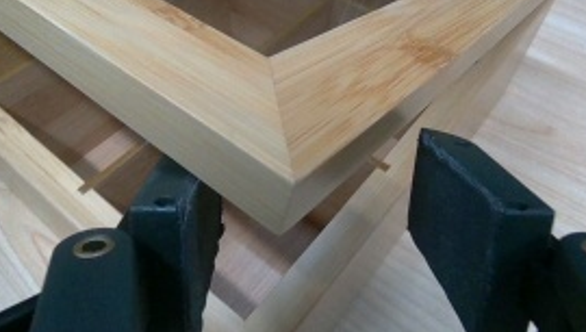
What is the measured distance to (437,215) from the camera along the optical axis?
0.091 metres

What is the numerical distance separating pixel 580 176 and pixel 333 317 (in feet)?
0.528

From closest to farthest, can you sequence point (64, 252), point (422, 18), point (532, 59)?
1. point (64, 252)
2. point (422, 18)
3. point (532, 59)

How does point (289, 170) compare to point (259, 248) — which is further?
point (259, 248)

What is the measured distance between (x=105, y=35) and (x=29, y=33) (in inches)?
1.09

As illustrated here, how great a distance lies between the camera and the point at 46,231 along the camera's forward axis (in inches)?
8.69

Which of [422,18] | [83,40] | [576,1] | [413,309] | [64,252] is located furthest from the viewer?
[576,1]

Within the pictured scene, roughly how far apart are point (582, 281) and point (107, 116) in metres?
0.223

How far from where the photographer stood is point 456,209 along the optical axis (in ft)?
0.277

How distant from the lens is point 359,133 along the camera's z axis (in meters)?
0.085

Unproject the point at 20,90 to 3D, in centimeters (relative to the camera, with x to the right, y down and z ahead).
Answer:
(-11.4, -3.2, 18.9)

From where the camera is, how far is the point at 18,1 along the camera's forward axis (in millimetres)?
98

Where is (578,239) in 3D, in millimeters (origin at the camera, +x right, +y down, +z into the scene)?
(42, 11, 72)

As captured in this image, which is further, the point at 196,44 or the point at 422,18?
the point at 422,18

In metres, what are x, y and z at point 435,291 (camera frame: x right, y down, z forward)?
(0.061, 0.055, 0.210)

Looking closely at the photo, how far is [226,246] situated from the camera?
0.715 feet

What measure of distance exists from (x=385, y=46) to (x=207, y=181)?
0.058 m

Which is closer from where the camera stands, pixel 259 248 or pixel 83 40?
pixel 83 40

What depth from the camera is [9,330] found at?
63 millimetres

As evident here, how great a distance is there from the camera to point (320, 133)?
8.2 cm

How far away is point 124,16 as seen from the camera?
99 millimetres

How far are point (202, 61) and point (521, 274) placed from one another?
67 millimetres

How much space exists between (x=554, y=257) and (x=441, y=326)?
14.2 centimetres
